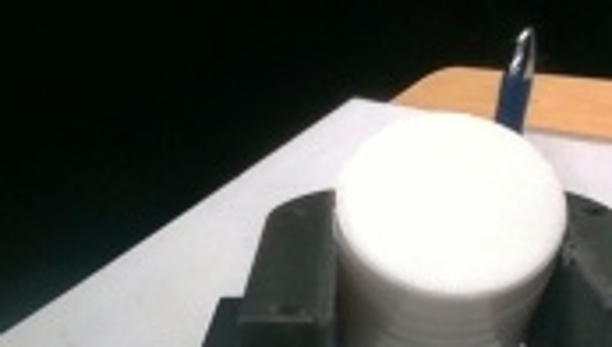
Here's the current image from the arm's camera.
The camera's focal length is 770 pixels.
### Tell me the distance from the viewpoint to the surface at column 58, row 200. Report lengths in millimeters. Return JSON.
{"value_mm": 1177}

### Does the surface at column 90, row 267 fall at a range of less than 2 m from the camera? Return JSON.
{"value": true}

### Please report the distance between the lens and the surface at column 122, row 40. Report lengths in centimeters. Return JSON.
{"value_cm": 118.9}

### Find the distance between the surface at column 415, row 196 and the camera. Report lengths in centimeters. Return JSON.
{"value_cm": 9.0}

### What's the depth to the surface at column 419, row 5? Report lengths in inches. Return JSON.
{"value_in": 57.9}

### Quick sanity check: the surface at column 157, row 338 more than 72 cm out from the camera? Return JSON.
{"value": false}

